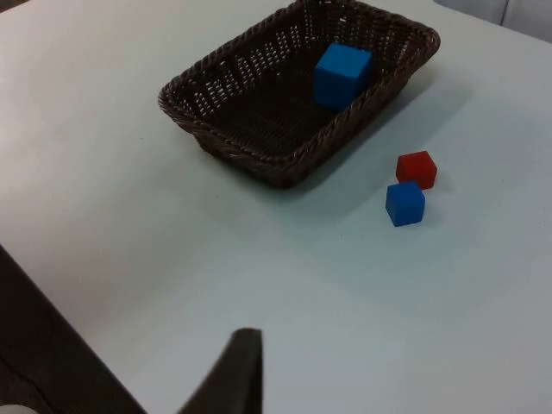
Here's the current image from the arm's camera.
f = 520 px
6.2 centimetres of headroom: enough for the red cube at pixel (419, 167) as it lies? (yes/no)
Yes
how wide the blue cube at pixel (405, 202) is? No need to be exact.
Close to 4 centimetres.
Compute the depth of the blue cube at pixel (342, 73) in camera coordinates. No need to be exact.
58 centimetres or so.
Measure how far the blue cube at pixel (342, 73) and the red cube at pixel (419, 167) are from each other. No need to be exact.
Approximately 14 centimetres.
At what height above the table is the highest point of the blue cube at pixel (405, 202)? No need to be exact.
Its top is 3 centimetres up.
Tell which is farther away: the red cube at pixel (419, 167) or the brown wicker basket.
The brown wicker basket is further.
